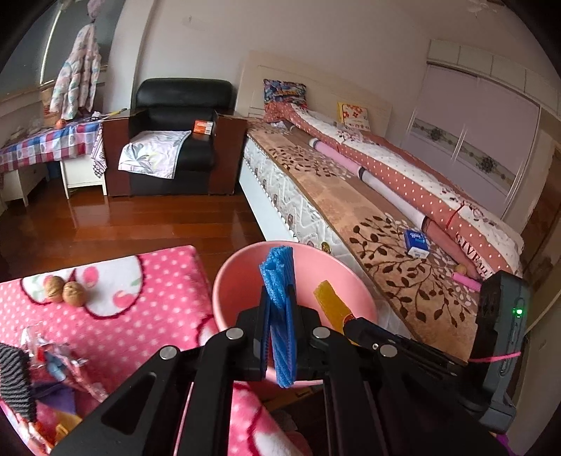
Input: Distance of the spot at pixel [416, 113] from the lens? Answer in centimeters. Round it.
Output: 220
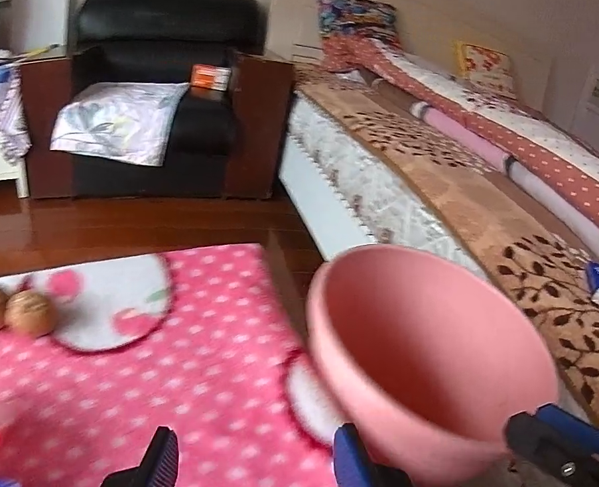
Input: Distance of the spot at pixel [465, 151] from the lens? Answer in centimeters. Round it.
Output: 94
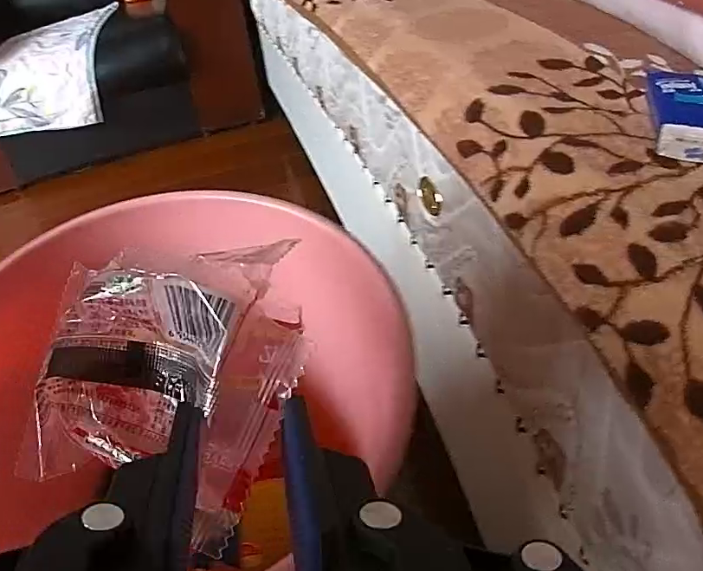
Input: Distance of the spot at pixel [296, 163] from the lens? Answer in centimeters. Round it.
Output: 127
